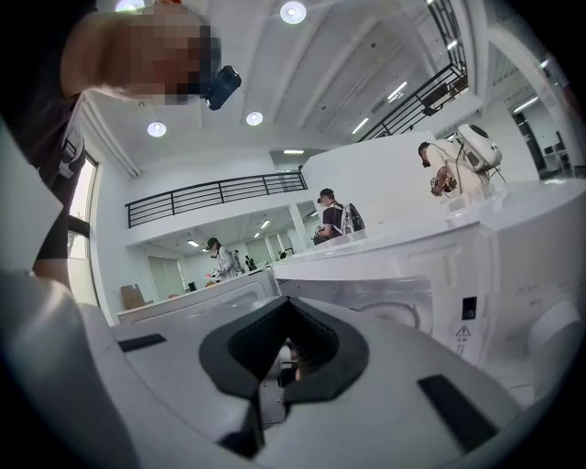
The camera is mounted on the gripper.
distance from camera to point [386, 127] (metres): 3.3
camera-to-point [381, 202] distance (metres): 2.8
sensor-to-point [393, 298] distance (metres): 0.3
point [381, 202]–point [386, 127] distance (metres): 3.0
